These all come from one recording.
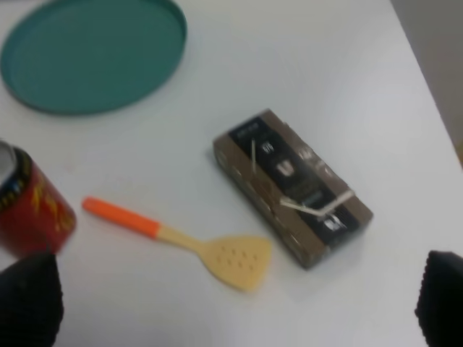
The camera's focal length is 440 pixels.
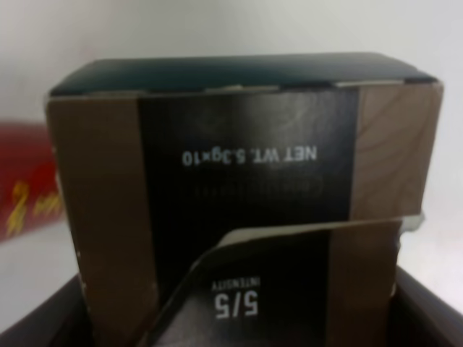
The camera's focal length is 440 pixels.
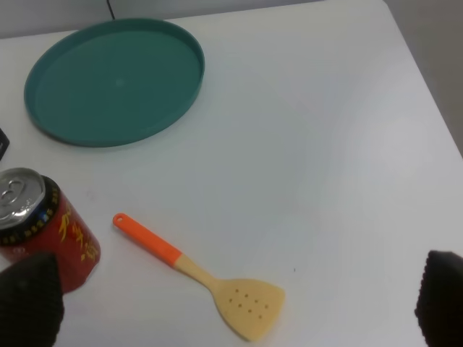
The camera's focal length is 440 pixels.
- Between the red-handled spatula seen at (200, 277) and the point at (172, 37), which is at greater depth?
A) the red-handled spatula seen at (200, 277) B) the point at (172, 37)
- B)
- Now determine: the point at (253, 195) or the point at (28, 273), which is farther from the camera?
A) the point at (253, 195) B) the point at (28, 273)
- A)
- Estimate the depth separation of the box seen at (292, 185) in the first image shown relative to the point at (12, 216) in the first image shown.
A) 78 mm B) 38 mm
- A)
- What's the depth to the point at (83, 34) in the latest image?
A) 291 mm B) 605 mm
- B)
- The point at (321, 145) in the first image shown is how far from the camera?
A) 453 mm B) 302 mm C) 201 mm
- A)
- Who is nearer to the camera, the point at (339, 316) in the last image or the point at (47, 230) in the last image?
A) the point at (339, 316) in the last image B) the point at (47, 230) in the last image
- B)
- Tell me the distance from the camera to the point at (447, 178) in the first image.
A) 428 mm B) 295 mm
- A)
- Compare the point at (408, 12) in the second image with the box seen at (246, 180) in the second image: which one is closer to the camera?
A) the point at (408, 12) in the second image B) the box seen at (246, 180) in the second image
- B)
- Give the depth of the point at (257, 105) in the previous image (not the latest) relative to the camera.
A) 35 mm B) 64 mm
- B)
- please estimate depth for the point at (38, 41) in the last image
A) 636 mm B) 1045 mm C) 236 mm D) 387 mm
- A)
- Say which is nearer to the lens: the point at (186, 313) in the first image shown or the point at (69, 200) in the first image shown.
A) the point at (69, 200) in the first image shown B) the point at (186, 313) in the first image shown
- B)
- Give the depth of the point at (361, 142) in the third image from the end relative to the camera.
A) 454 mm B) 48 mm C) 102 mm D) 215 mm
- A)
